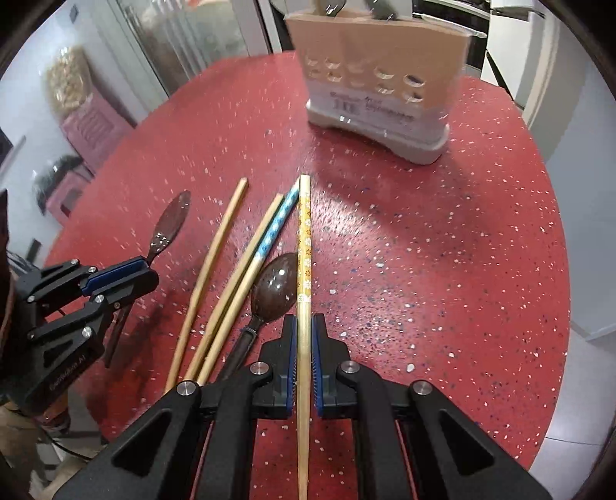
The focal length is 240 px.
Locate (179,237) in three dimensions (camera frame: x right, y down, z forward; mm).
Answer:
(-116, -24, 202)

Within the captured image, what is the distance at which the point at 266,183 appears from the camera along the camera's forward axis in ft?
0.685

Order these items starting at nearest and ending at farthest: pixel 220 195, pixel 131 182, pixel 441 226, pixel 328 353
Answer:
pixel 328 353 < pixel 441 226 < pixel 220 195 < pixel 131 182

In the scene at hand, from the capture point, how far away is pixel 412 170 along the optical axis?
0.189m

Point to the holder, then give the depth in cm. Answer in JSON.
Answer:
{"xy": [381, 85], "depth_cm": 13.6}

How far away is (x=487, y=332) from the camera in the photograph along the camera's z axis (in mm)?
123

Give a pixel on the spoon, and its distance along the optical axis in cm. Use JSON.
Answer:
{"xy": [171, 221], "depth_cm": 16.4}

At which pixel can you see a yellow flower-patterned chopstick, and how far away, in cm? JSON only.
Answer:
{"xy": [304, 239], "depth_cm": 14.0}

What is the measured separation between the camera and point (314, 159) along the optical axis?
21.2 cm

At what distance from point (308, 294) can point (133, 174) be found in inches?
13.52

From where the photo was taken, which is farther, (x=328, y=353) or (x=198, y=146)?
(x=198, y=146)

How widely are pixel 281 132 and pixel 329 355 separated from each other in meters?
0.243

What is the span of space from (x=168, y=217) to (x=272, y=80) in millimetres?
331

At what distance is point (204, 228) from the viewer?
20.0 cm

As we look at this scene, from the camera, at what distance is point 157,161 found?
0.908 ft

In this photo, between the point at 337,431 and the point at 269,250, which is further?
the point at 269,250

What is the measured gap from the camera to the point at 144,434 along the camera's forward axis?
4.3 cm

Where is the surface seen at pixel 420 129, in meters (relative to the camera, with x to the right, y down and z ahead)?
(0.101, -0.114, 0.160)

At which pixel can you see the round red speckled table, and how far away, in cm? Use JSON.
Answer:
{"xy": [424, 269], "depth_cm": 15.1}

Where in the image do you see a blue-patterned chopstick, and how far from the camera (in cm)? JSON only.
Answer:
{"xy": [275, 225], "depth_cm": 18.4}

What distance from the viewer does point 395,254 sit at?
160 mm

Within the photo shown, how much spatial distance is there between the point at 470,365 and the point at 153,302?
0.253m
